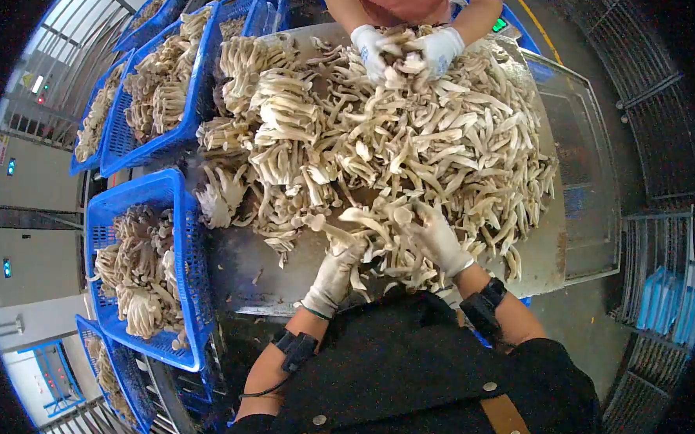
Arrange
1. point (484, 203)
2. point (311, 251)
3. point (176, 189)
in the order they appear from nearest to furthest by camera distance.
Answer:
1. point (176, 189)
2. point (484, 203)
3. point (311, 251)

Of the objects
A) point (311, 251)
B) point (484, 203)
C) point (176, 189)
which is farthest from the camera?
point (311, 251)

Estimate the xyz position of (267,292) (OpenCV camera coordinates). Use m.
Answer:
(-0.203, 0.189, 0.562)

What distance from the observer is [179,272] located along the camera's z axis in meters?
0.403

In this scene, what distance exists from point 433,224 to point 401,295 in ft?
0.809

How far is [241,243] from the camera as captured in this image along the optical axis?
56.1cm

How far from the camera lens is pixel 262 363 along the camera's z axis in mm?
321

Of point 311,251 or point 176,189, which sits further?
point 311,251

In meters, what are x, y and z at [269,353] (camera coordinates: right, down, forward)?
(-0.129, 0.223, 0.337)

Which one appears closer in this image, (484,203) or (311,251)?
(484,203)

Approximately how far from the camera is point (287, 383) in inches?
11.08

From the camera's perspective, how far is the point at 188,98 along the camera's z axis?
445 mm

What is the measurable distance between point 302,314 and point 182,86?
2.142 feet

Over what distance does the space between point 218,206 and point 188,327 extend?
0.936 ft

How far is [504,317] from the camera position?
29.1 cm

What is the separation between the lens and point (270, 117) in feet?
1.394

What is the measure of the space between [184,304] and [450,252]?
52.3 centimetres

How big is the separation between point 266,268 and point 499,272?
1.939 feet

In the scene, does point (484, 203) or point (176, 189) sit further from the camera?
point (484, 203)

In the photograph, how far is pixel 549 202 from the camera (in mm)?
518

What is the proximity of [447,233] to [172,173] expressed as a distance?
550 millimetres

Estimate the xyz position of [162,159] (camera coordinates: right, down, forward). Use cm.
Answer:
(-48.9, -16.0, 48.9)

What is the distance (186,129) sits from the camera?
0.475 metres
